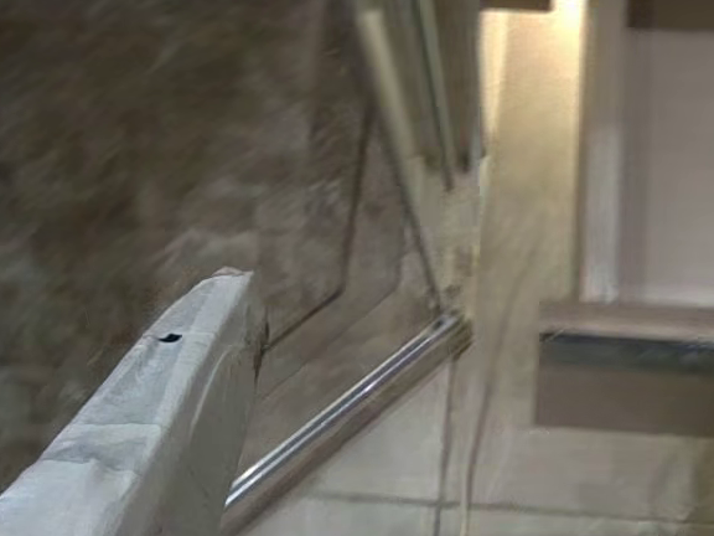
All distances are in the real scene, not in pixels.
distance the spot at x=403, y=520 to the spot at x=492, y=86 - 0.400 m
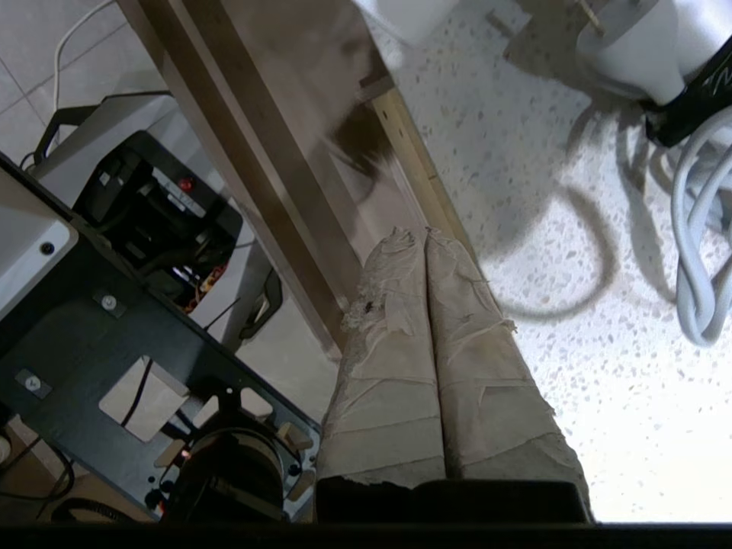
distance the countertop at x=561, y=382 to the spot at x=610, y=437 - 0.048 m
